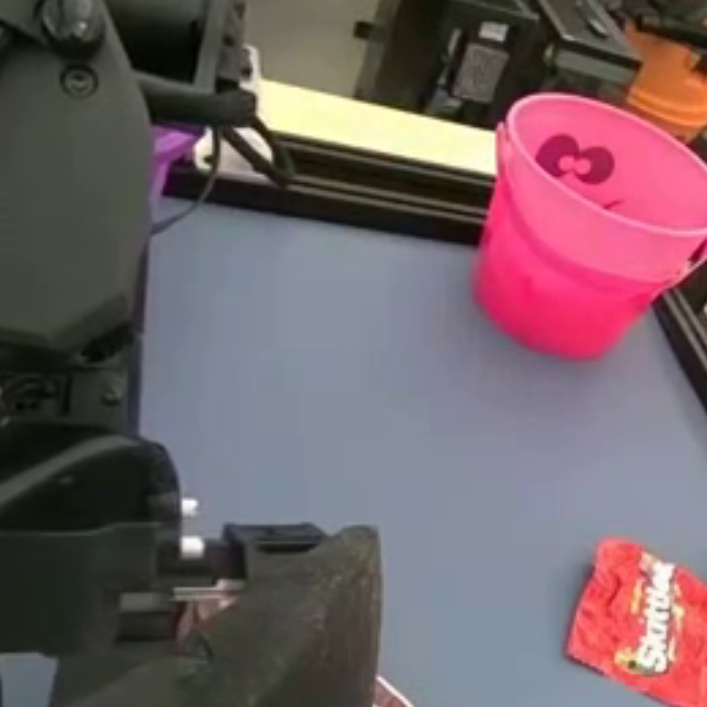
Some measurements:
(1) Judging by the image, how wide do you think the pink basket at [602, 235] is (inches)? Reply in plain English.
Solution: 5.1 in or so.
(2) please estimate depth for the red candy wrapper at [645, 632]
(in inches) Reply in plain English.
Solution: Its depth is about 16.5 in.
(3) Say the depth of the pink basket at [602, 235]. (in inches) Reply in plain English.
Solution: Somewhere near 19.1 in.
